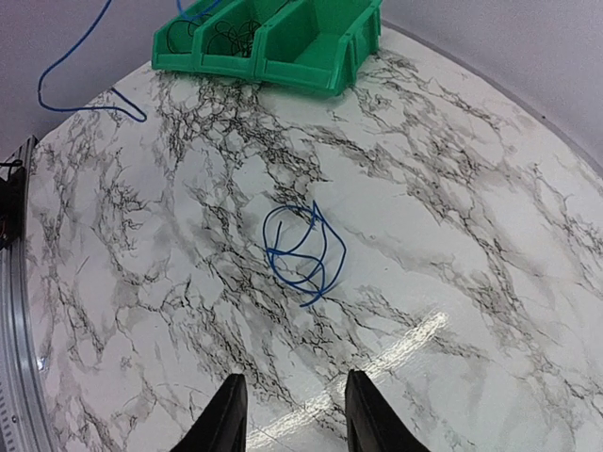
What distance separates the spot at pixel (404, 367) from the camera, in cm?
About 23.3 cm
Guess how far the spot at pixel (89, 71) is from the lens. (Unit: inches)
About 22.3 in
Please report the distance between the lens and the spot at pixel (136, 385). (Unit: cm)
About 26.5 cm
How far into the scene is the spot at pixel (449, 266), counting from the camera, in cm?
About 26.5 cm
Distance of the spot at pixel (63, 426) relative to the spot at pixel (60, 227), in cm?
About 27.8 cm
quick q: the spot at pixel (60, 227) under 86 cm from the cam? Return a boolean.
True
